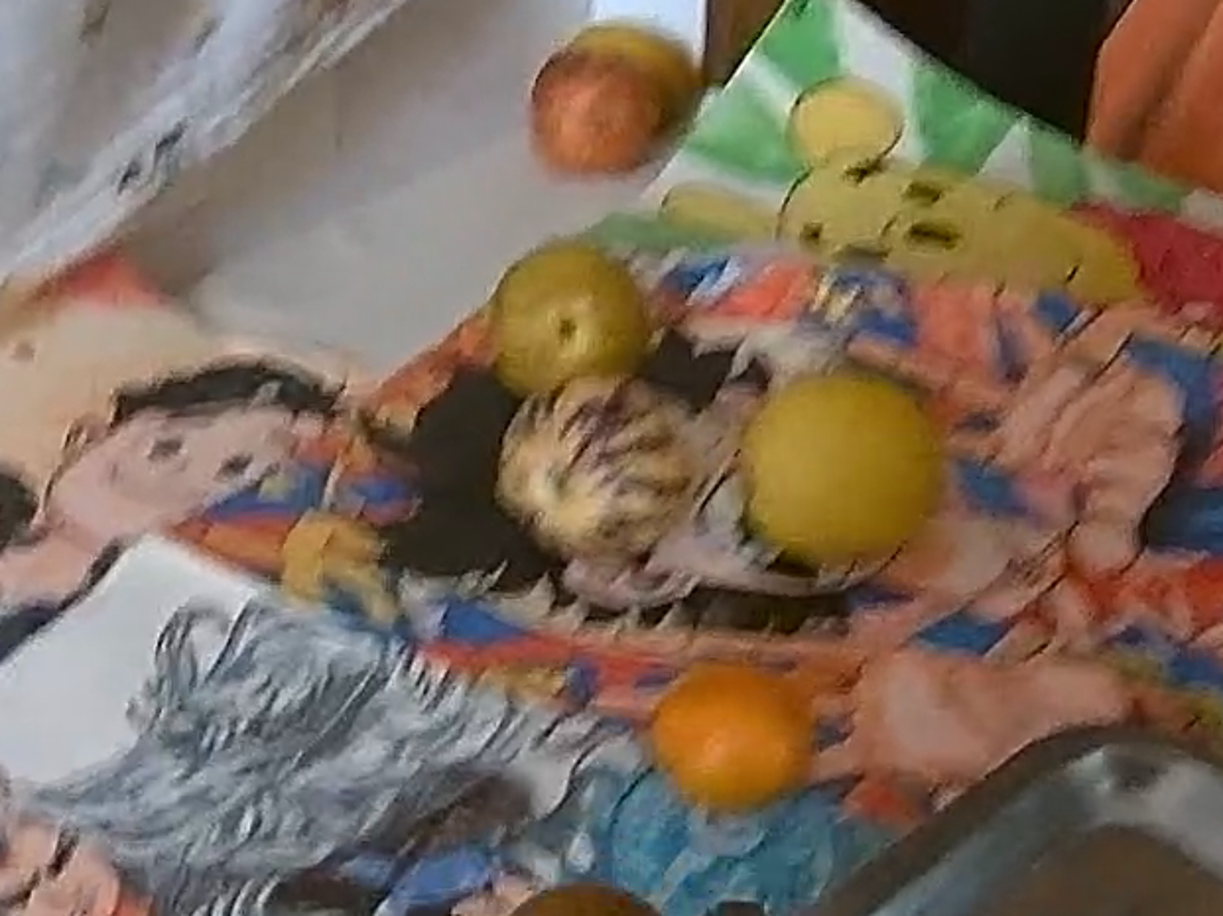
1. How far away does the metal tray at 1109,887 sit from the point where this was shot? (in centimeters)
Maybe 31.1 cm.
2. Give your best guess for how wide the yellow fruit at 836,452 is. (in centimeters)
My estimate is 5.7 cm.
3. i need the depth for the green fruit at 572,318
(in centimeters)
46.3 cm, roughly.
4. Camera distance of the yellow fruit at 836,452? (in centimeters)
The depth is 39.7 cm.
